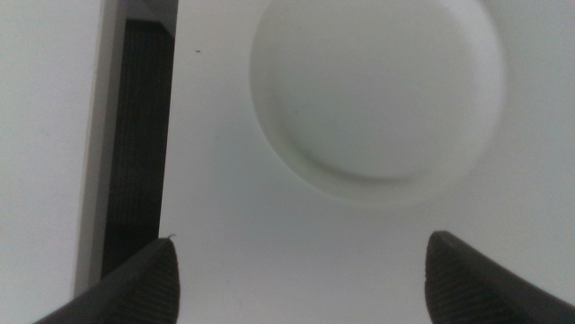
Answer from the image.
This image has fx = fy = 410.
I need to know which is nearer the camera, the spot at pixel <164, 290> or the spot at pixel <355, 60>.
the spot at pixel <164, 290>

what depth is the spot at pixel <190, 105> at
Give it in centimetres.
29.7cm

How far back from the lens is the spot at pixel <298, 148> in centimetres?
29.5cm

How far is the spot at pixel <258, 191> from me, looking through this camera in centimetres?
29.8cm

